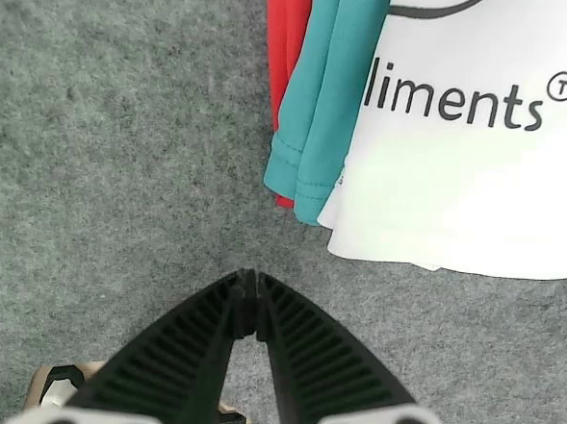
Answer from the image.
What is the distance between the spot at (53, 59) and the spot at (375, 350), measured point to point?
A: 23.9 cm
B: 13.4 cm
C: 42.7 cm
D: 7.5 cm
A
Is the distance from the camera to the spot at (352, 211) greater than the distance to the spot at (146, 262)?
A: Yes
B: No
B
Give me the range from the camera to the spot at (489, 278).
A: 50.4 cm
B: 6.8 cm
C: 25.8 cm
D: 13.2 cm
C
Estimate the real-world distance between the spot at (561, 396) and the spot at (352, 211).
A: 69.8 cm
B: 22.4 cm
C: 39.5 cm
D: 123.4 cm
B
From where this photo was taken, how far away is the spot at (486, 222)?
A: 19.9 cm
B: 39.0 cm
A
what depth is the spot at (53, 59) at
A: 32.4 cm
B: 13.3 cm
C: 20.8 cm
C
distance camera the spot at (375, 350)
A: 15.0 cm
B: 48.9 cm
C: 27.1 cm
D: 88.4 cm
C
